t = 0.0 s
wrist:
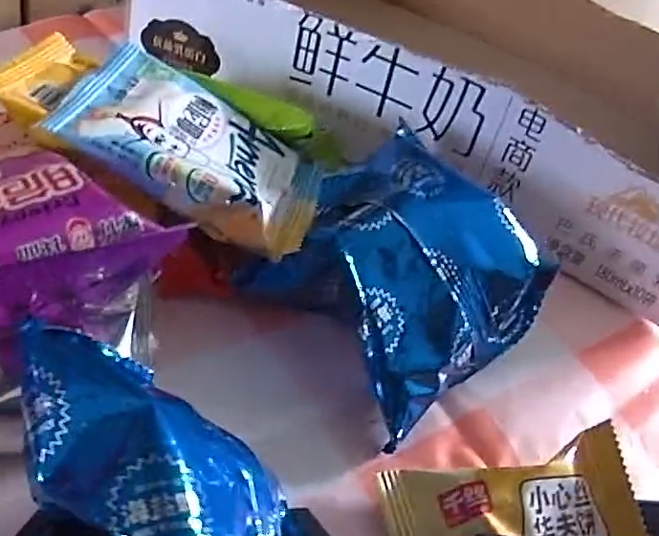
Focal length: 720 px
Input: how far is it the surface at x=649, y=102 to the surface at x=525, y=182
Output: Roughly 19.9 centimeters.
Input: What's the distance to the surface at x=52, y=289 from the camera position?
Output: 14.7 centimeters from the camera.
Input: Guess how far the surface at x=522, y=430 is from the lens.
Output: The surface at x=522, y=430 sits about 23.1 centimeters away.
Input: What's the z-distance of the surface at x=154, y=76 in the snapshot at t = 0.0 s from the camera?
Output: 23.4 centimeters.
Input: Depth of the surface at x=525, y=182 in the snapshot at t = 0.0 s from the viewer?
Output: 27.9 centimeters from the camera.
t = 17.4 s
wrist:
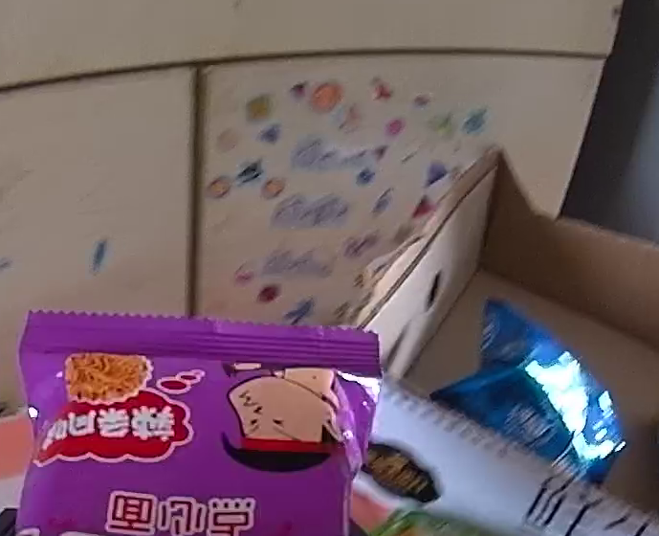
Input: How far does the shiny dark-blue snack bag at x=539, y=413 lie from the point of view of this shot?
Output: The camera is 26.1 centimeters from the shiny dark-blue snack bag at x=539, y=413.
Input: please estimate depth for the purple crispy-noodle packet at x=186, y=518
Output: Around 11.9 centimeters.
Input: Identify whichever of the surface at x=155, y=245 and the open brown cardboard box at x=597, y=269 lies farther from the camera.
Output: I think the open brown cardboard box at x=597, y=269.
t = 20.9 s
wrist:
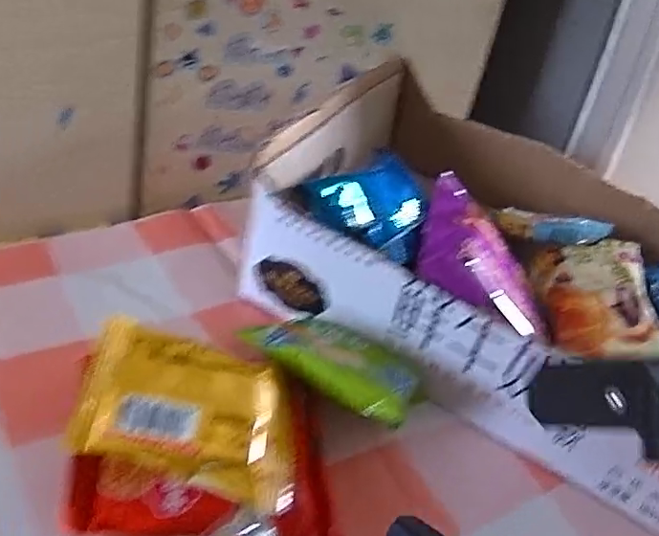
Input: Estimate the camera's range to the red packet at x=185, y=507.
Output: It's roughly 24.7 centimeters from the lens.
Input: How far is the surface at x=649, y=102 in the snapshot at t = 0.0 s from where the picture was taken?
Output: Estimated at 41.4 centimeters.
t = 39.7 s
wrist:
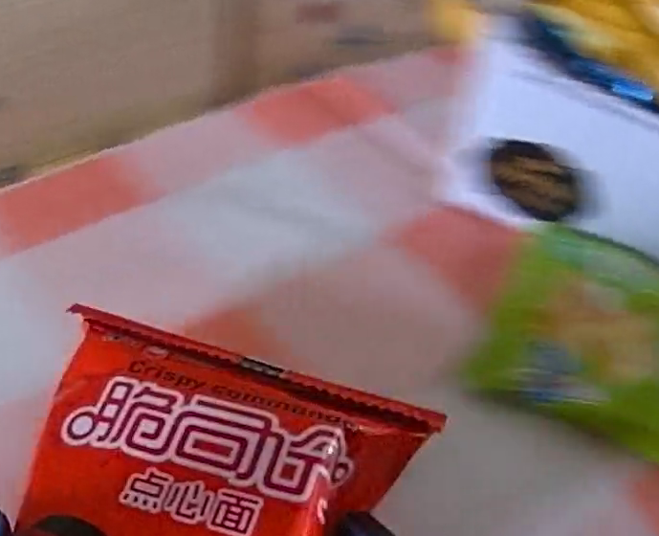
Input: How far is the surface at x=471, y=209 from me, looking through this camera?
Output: That's 24.0 centimeters.
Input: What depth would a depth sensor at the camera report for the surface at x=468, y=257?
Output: The depth is 22.9 centimeters.
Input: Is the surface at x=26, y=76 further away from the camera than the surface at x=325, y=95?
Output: No
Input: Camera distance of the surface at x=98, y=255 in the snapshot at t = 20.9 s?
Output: I'd estimate 39.1 centimeters.
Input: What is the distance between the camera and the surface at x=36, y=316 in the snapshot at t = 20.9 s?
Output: 34.1 centimeters or so.
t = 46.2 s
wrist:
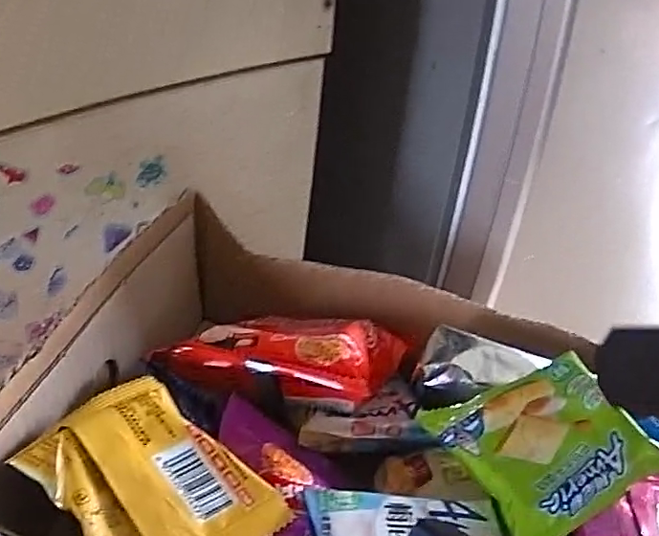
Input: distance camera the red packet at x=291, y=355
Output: 28.3 centimeters from the camera.
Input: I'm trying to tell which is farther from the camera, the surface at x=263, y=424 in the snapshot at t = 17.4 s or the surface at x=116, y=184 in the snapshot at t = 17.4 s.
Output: The farther one is the surface at x=116, y=184 in the snapshot at t = 17.4 s.
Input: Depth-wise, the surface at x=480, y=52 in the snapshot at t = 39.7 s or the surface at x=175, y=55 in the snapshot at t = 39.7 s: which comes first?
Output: The surface at x=480, y=52 in the snapshot at t = 39.7 s sits closer.
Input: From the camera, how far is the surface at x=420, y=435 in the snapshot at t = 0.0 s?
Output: Approximately 21.8 centimeters.
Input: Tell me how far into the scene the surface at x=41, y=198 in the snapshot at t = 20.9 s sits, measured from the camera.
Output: It's 39.0 centimeters away.
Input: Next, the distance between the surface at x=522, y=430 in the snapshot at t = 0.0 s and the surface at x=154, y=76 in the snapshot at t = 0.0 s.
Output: About 17.2 centimeters, straight-line.
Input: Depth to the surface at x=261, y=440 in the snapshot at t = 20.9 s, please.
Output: 25.7 centimeters or so.
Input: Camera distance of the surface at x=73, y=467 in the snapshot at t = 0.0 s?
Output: Roughly 11.0 centimeters from the viewpoint.
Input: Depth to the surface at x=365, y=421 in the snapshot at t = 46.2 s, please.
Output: It's 28.5 centimeters away.
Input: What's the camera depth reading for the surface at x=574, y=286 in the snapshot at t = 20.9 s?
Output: It's about 36.2 centimeters away.
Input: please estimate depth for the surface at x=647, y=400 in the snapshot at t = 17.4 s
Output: About 35.8 centimeters from the camera.
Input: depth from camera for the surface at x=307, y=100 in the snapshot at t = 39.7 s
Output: The surface at x=307, y=100 in the snapshot at t = 39.7 s sits about 29.2 centimeters away.
